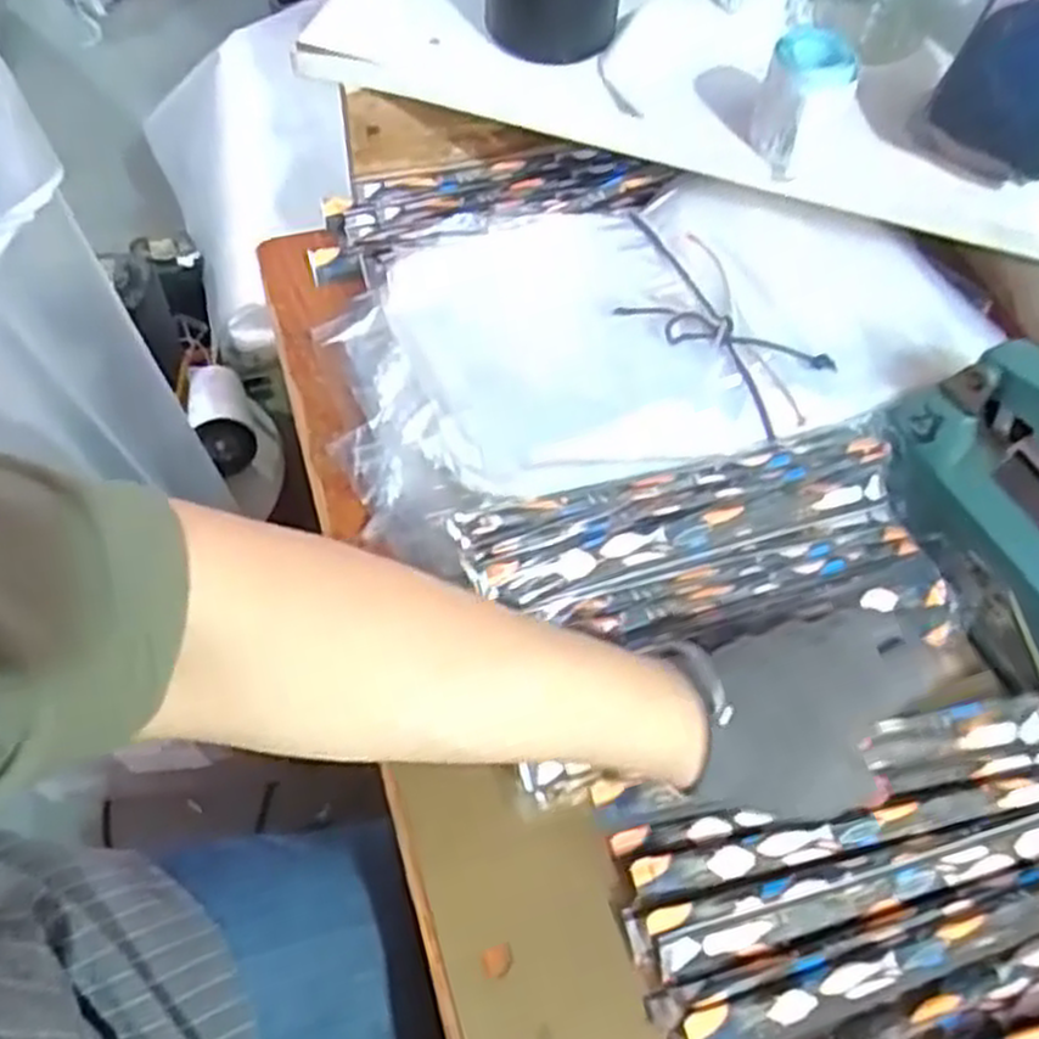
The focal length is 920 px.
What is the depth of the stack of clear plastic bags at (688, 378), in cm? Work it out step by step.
Opposite edges: (364, 538), (960, 292)
Physical size ≈ 38.9 cm
Size in pixels = √((960 - 364)² + (538 - 292)²) = 645 px
Depth = focal length · physical size / size in pixels = 920 · 38.9 / 645 = 55.5 cm
